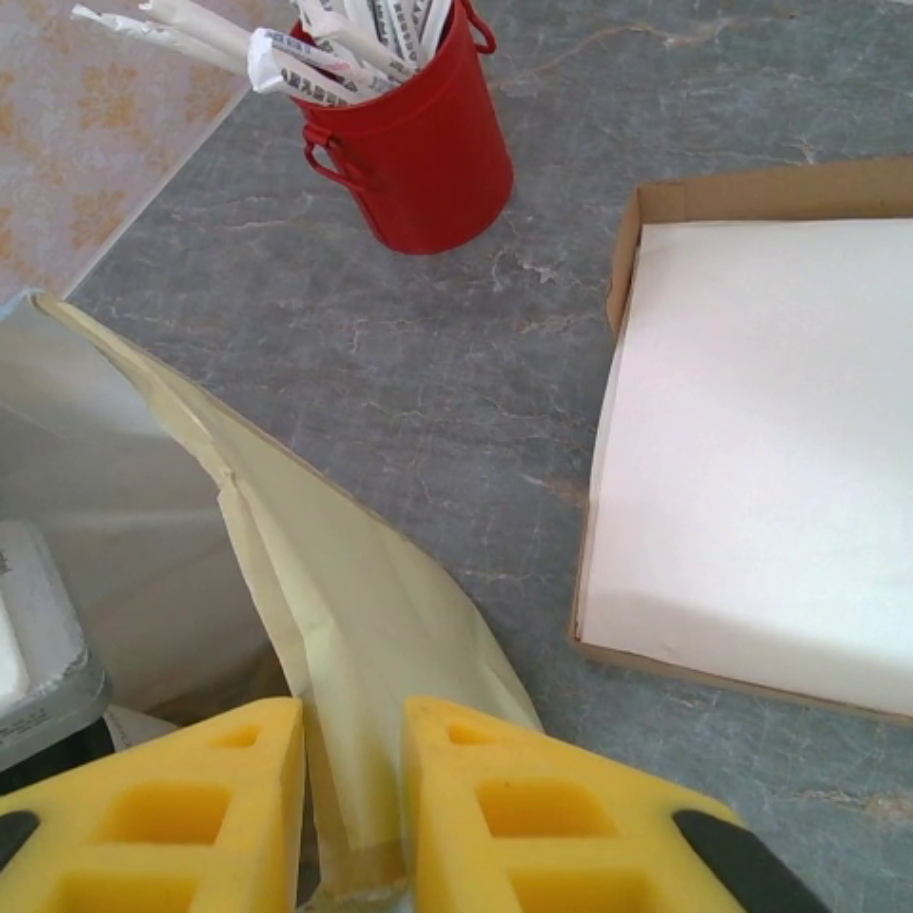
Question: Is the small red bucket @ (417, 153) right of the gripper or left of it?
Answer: right

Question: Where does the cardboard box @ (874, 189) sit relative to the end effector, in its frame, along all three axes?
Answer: 21.6 centimetres to the right / 3.6 centimetres up / 25.3 centimetres forward

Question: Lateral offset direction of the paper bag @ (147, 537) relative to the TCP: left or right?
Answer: left

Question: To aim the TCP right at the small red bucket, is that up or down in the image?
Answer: up

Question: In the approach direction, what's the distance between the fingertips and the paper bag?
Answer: about 13.6 centimetres

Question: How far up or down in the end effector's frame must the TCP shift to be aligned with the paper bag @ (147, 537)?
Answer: 5.9 centimetres down

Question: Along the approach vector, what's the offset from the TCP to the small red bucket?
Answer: about 32.3 centimetres

